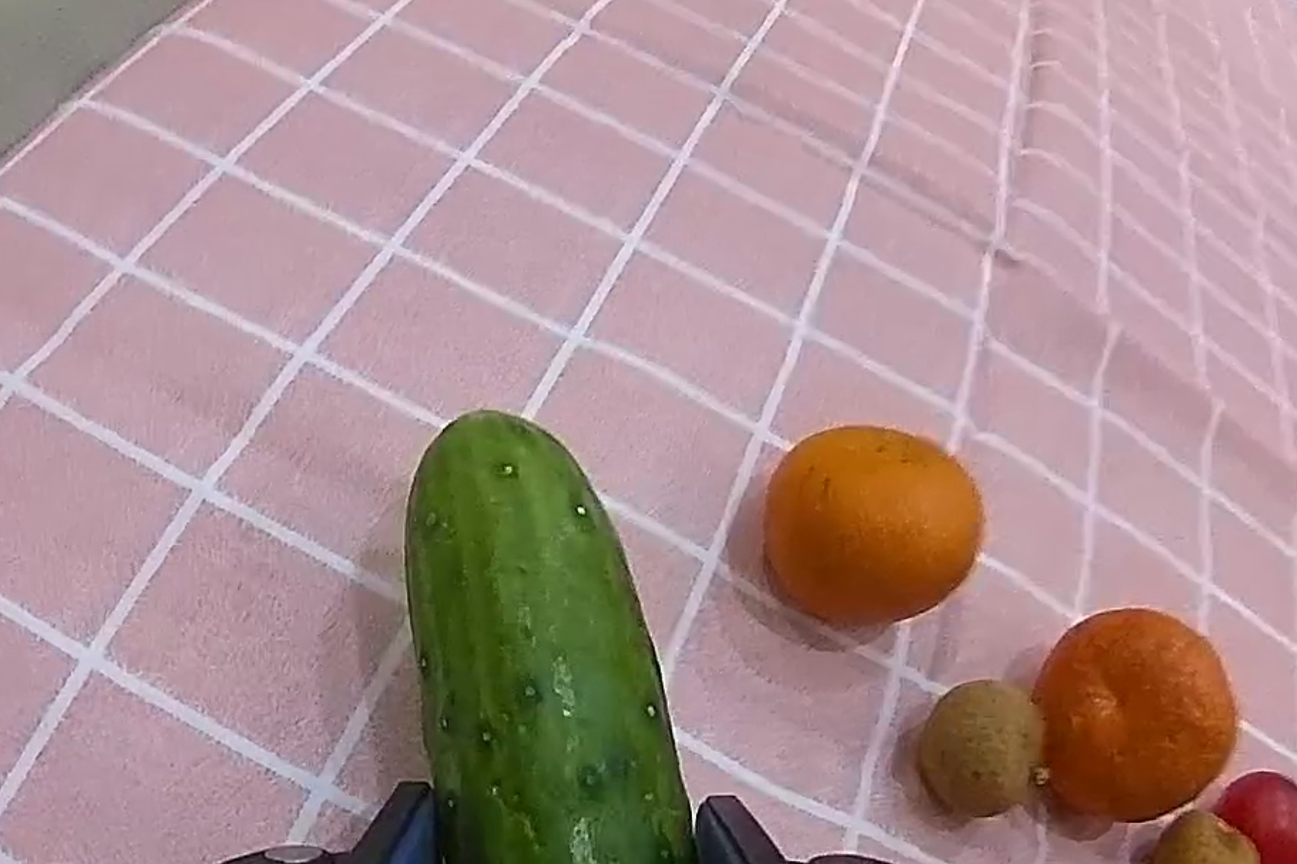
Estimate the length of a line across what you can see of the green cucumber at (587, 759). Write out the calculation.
Physical size ~ 3.6 cm
Opposite edges: (430, 782), (675, 747)
Apparent size = sqrt((675 - 430)**2 + (782 - 747)**2) = 247 px
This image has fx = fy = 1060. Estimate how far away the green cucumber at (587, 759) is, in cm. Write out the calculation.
Distance = focal length * physical size / apparent size = 1060 * 3.6 / 247 = 15.4 cm
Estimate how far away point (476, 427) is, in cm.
17.5
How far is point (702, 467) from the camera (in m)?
0.230
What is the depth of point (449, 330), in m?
0.227
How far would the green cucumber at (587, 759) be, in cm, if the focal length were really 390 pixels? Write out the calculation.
Distance = focal length * physical size / apparent size = 390 * 3.6 / 247 = 5.7 cm
